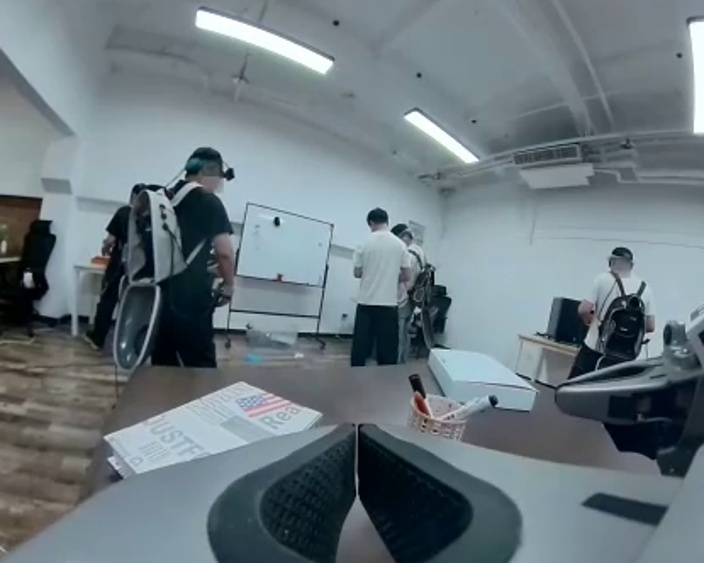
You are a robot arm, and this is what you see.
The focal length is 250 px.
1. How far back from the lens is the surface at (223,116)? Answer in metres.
2.8
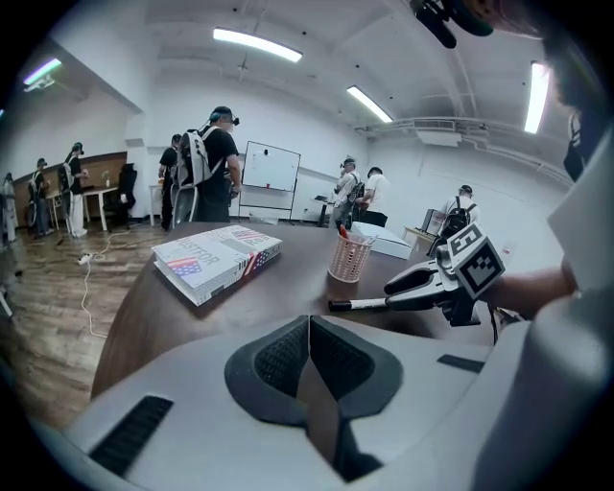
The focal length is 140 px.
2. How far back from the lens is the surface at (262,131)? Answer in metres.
2.5
